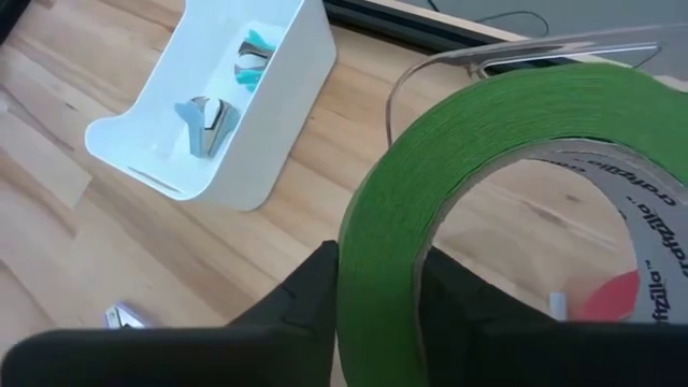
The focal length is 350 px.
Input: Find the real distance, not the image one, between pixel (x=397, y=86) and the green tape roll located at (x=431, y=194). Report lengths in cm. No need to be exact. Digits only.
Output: 22
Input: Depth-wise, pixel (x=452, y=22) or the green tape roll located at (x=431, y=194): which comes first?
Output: green tape roll located at (x=431, y=194)
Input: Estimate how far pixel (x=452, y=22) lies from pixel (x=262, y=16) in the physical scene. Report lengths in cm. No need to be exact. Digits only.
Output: 18
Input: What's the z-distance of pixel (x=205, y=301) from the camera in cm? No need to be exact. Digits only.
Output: 30
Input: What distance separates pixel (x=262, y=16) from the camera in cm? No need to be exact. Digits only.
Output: 33
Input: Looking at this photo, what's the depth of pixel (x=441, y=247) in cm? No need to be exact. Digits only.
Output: 25
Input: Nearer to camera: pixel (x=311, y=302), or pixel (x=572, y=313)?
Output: pixel (x=311, y=302)
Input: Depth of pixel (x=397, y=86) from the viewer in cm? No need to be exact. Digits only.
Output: 29
